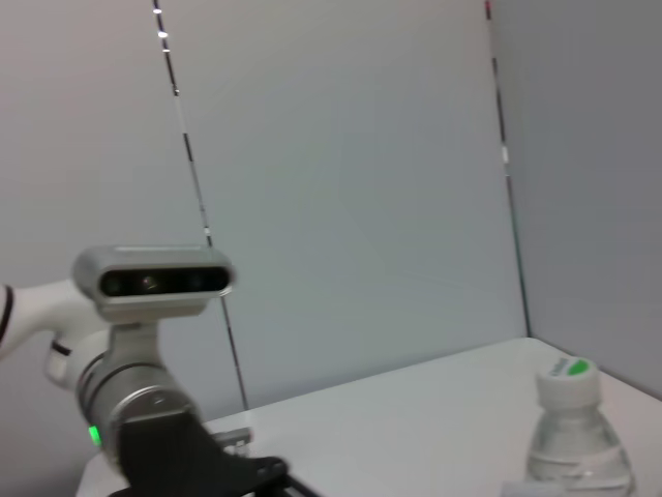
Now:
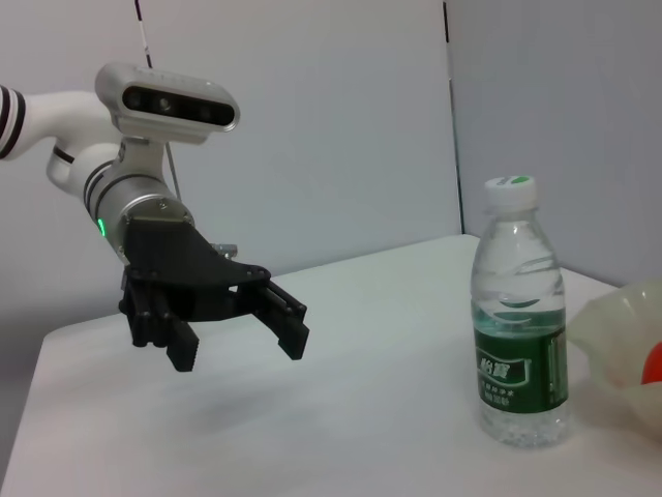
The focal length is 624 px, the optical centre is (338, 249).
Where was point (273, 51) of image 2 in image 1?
[319, 158]
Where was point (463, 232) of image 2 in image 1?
[529, 335]
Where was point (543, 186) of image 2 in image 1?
[615, 300]
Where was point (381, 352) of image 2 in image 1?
out of view
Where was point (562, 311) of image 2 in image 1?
out of view
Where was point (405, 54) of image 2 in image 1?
[457, 153]
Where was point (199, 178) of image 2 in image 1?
[244, 288]
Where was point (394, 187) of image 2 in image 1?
[450, 290]
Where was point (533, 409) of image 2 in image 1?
out of view
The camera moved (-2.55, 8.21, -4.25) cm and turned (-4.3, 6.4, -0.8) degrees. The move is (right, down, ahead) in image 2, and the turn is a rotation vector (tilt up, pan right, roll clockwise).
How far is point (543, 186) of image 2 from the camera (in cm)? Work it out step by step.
Match in image 1: (615, 300)
Lens distortion: small
With the camera's turn undone = (615, 300) rotated by (4.3, -6.4, 0.8) degrees = (534, 255)
Parallax in y = 255 - 186 = 69 px
Pixels from centre = 255 - 249 = 6 px
Depth = (focal length * move down - pixels from centre * move ahead) / parallax = (624 * 8.21 - 6 * (-4.25)) / 69 = (5123.04 - (-25.5)) / 69 = 5148.54 / 69 = 74.6 cm
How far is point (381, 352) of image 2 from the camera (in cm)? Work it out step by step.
Match in image 1: out of view, so can't triangulate
Depth by eye: about 59.8 cm
